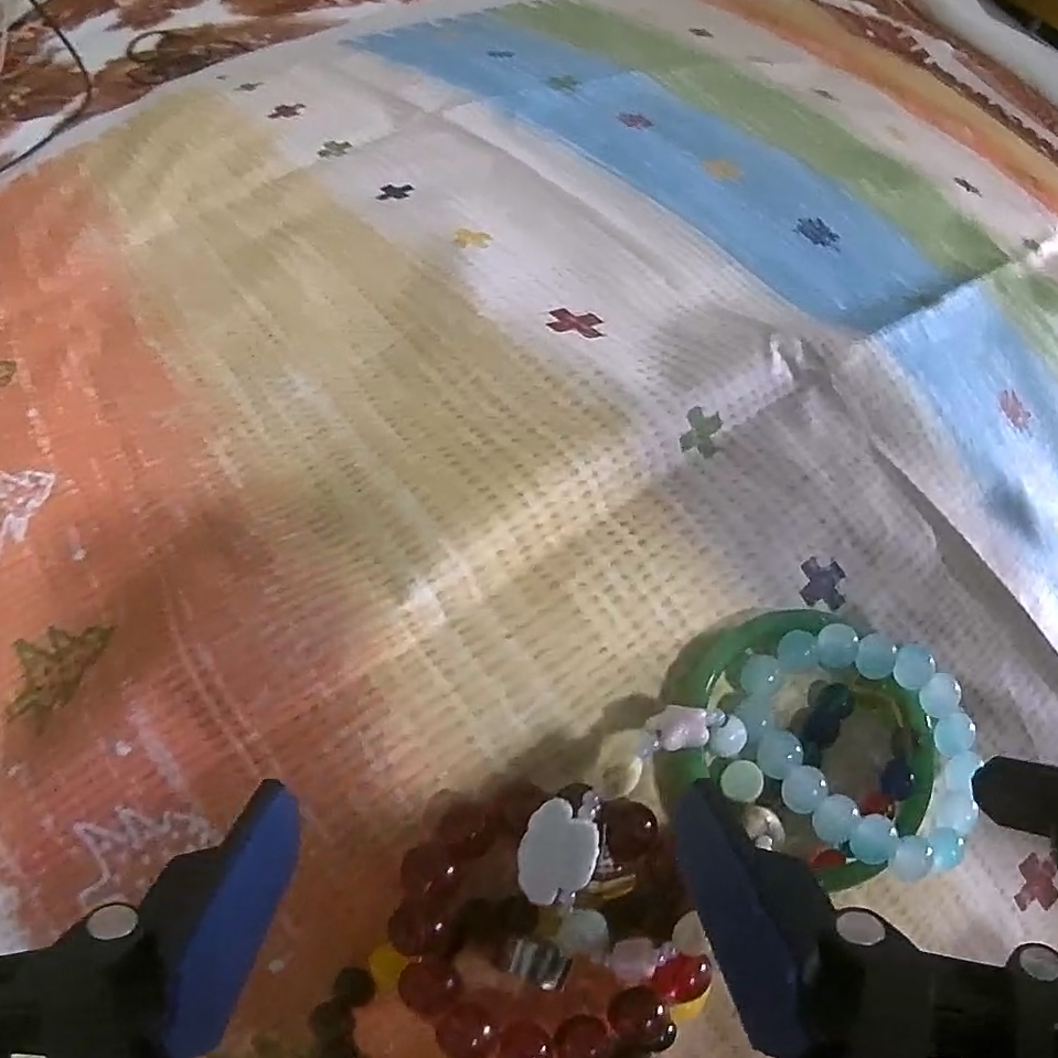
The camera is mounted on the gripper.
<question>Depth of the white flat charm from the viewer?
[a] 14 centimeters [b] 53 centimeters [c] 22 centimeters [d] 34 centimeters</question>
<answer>a</answer>
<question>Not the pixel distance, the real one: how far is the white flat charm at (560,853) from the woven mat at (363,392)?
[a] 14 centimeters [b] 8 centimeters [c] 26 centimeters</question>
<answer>a</answer>
